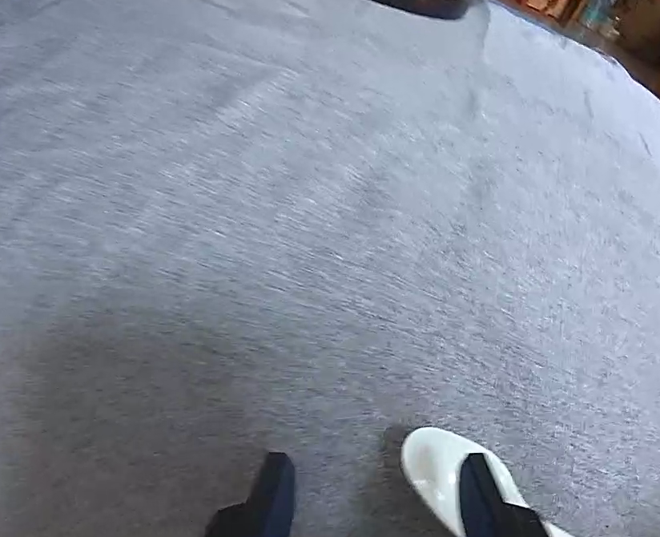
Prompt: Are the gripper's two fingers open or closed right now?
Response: Open

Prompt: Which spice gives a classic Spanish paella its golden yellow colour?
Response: Saffron

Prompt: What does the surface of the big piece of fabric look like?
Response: It is a mottled, heathered grey with a few soft wrinkles.

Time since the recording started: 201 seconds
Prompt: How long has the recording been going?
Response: 201 seconds

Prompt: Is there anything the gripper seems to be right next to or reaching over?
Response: A white spoon

Prompt: For this image, determine the depth of the white spoon seen at 440,473. Use inches. Round it. Just the number.
Response: 5

